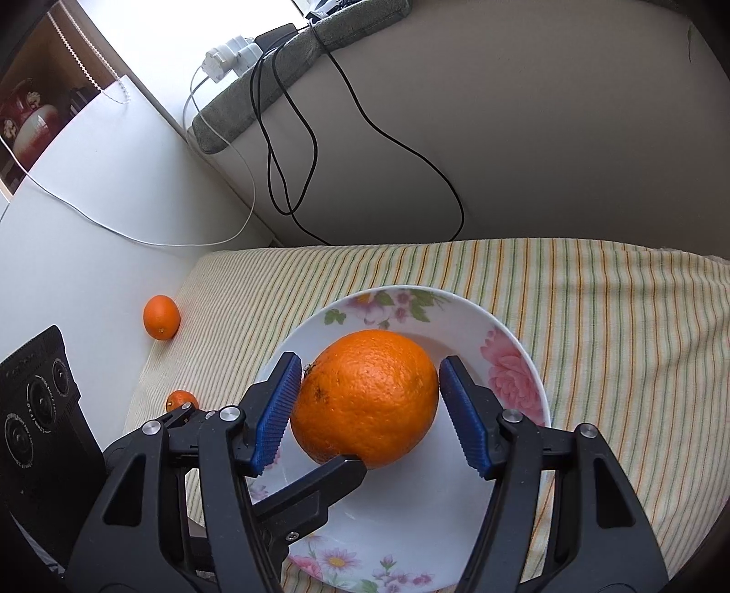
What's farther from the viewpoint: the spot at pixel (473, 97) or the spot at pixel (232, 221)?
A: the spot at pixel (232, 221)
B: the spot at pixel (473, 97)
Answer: A
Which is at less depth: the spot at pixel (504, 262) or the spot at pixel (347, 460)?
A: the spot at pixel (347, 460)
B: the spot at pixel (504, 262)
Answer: A
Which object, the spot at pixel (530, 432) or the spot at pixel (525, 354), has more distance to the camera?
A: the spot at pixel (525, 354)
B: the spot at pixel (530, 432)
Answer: A
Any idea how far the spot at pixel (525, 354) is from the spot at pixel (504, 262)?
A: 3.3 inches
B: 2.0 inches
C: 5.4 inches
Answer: A
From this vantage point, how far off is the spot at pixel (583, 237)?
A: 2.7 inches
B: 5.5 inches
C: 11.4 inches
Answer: C
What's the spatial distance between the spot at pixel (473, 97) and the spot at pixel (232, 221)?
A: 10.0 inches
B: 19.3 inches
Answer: B
